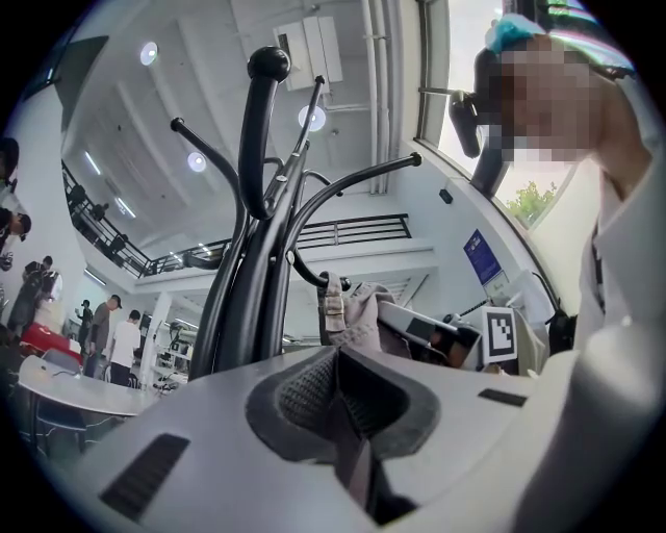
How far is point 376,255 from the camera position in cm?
224.5

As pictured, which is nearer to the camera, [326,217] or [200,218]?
[326,217]

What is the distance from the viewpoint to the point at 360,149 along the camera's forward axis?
3488mm

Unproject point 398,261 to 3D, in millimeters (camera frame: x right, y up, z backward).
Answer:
(900, 77, -2151)

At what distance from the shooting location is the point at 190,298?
338.0 centimetres

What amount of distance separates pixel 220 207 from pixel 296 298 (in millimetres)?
3904

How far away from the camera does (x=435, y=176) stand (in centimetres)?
171.0

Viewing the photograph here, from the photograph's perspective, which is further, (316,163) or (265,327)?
(316,163)

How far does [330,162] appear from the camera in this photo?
383.7 centimetres

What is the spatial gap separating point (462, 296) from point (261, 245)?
6.926 ft

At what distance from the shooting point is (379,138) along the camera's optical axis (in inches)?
105.07

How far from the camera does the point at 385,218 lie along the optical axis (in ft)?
9.65

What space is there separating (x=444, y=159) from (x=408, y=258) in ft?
5.10

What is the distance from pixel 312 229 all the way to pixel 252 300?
10.067 ft

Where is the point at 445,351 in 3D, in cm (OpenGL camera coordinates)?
(12.9, -9.8, -14.8)

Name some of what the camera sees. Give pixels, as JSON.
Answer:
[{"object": "cap", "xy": [359, 311]}]

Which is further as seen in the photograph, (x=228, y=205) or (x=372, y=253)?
(x=228, y=205)

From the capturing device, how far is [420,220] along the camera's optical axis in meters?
2.41
